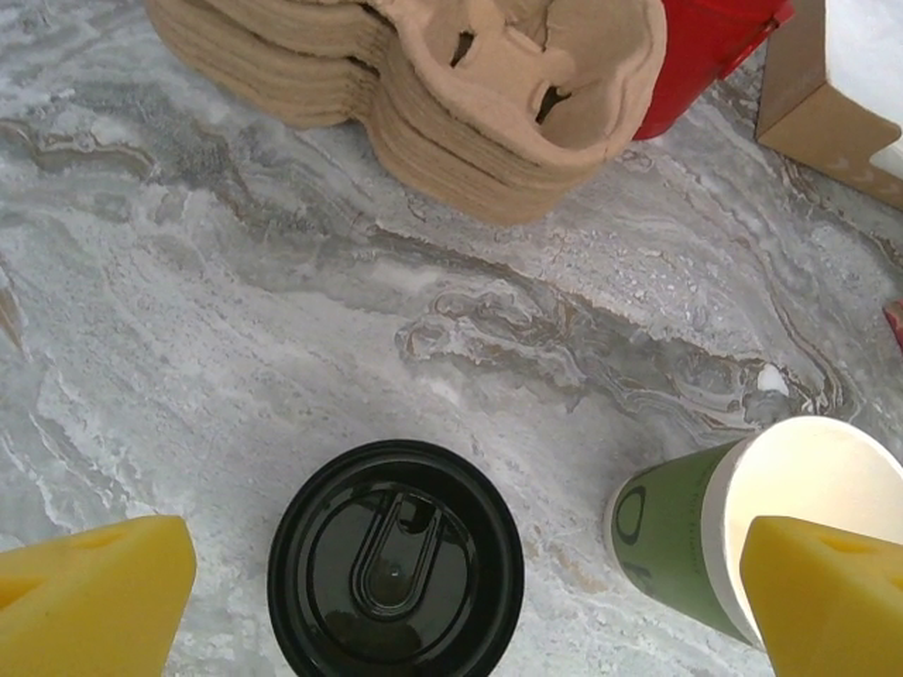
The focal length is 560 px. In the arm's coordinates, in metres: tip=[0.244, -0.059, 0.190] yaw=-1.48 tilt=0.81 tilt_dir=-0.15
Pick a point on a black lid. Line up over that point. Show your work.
Black lid: pixel (397, 557)
Spot straight below the gripper: (387, 539)
Error right in the picture ~ 0.003 m
Error up in the picture ~ -0.006 m
Picture right, in the arm's axes = (cos(yaw), sin(yaw)) = (cos(-1.48), sin(-1.48)) = (0.091, -0.996)
Picture up, in the arm's axes = (-sin(yaw), cos(yaw)) = (0.996, 0.091)
Move = error right * picture right + error up * picture up = 0.003 * (0.091, -0.996) + (-0.006) * (0.996, 0.091) = (-0.006, -0.004) m
Goal = tip + move = (0.244, -0.059) + (-0.006, -0.004) = (0.238, -0.063) m
Distance to move = sqrt((-0.006)**2 + (-0.004)**2) = 0.007 m
Lined up already (within 0.02 m)? 0.007 < 0.02, so yes
